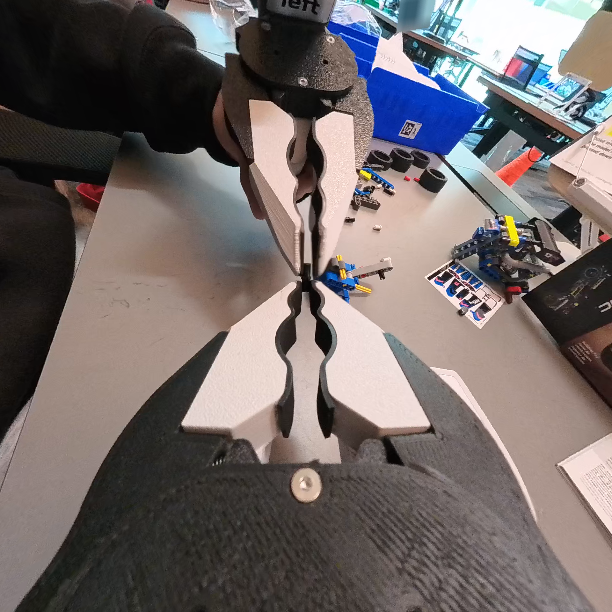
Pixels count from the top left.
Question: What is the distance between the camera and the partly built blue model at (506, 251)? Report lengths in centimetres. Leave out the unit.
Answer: 30.6

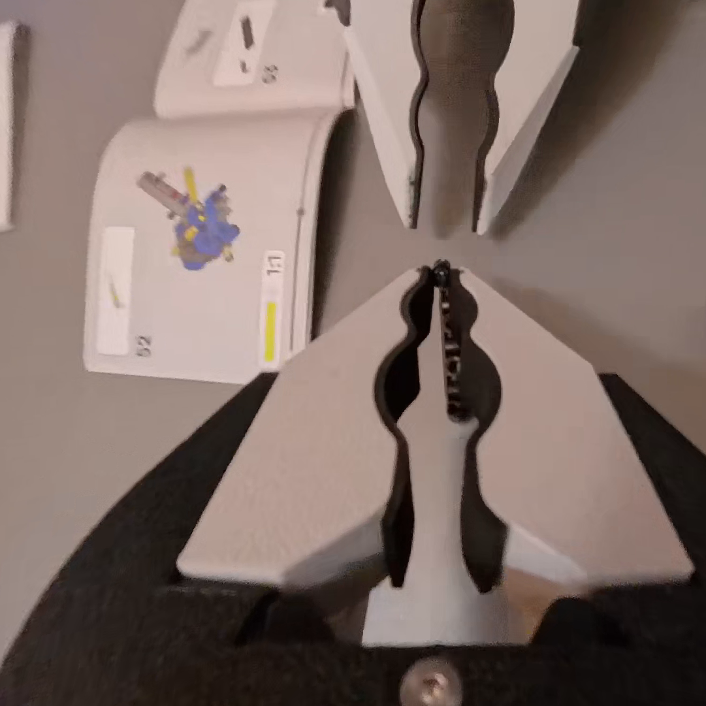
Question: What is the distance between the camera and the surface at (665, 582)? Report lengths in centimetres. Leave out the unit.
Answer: 5.9

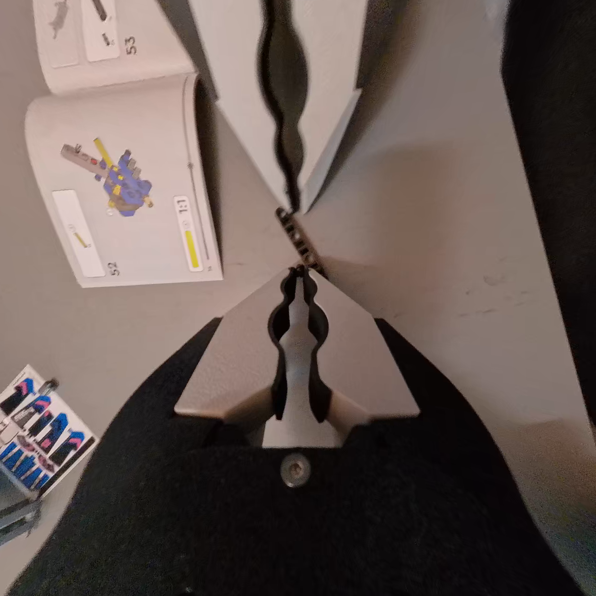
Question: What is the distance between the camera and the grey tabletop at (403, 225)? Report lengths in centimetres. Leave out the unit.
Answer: 15.2

